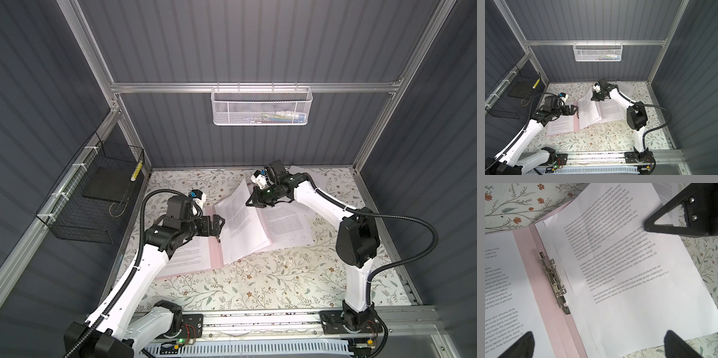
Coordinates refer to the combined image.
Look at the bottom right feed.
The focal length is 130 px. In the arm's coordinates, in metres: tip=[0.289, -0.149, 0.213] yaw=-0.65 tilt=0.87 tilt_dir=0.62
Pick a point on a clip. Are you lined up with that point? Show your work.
Clip: at (554, 279)
Going straight down, the gripper lands at: (565, 323)
Gap right in the image ~ -0.031 m
Gap up in the image ~ 0.080 m
Image right, in the arm's axes = (cos(yaw), sin(yaw)) = (cos(-0.65), sin(-0.65)) = (0.796, -0.605)
Image up, in the arm's axes = (-sin(yaw), cos(yaw)) = (0.605, 0.796)
Move = gap right * image right + gap up * image up = -0.031 * (0.796, -0.605) + 0.080 * (0.605, 0.796) = (0.024, 0.082) m
Target = tip + move = (0.289, -0.149) + (0.024, 0.082) = (0.313, -0.067) m
Length of the move = sqrt(0.024**2 + 0.082**2) = 0.085 m
Lined up (within 0.02 m)? 0.085 >= 0.02, so no
